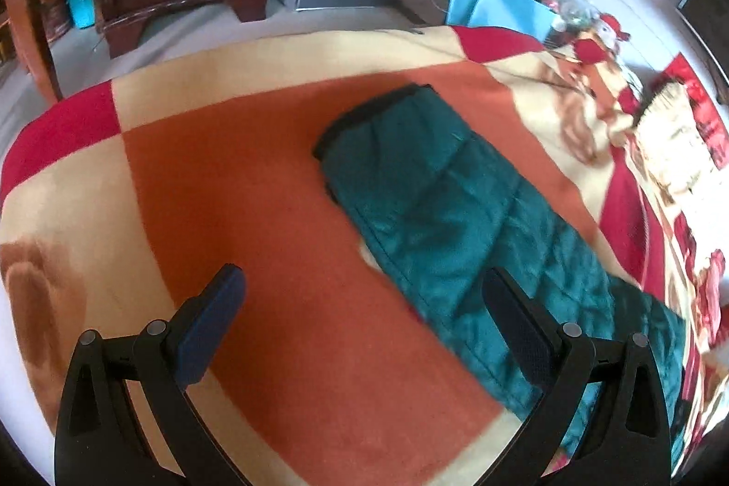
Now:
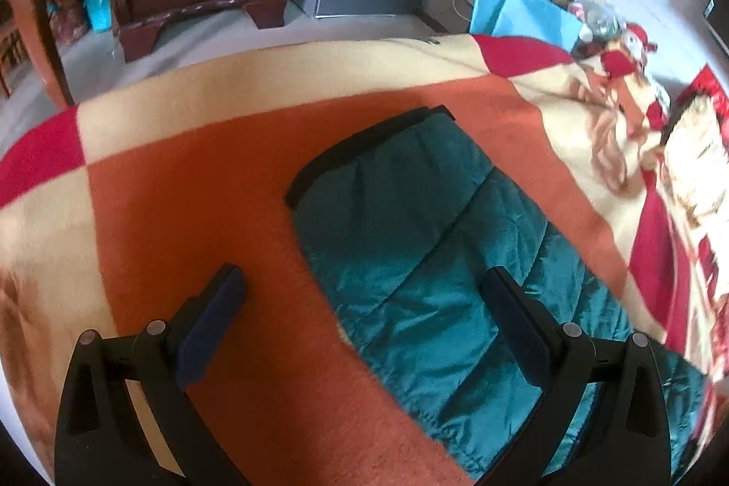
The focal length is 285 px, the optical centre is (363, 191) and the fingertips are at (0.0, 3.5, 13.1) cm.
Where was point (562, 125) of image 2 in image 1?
[531, 103]
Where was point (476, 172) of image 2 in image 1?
[459, 133]
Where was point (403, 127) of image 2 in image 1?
[401, 97]
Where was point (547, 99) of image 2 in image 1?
[519, 81]
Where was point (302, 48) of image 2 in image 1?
[300, 36]
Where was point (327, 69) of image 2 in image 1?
[327, 53]
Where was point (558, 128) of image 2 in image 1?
[528, 105]
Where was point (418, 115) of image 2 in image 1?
[410, 90]
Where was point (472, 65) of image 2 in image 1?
[451, 52]
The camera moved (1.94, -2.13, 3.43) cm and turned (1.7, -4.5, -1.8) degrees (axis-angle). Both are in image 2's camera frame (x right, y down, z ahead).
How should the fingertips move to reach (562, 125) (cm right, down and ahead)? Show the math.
Match in image 1: (531, 103)
Lens distortion: too large to triangulate
Depth by eye ~ 22.9 cm
Right of the camera ~ 19.9 cm
Down from the camera ~ -6.6 cm
Offset = (right, down, depth) - fingertips = (19.9, -6.6, 22.9) - (0.0, 3.5, 13.1) = (19.9, -10.1, 9.8) cm
Between the fingers? no
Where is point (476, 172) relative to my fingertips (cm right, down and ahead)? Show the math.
Match in image 1: (459, 133)
Lens distortion: too large to triangulate
Depth by eye ~ 13.6 cm
Right of the camera ~ 5.7 cm
Down from the camera ~ -1.0 cm
Offset = (right, down, depth) - fingertips = (5.7, -1.0, 13.6) - (0.0, 3.5, 13.1) = (5.7, -4.5, 0.5) cm
Between the fingers? no
